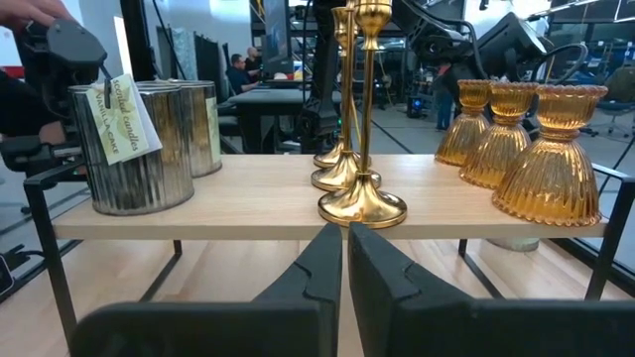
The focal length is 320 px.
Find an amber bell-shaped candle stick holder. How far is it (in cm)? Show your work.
Position in the image: (546, 193)
Edges: (545, 224), (552, 86)
Size in pixels = √((552 − 545)² + (224 − 86)²) = 138 px
Physical size ≈ 9.8 cm
Depth = focal length × physical size / size in pixels = 320 × 9.8 / 138 = 22.7 cm
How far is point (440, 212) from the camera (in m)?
0.247
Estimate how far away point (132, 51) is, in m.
0.687
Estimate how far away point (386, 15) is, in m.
0.208
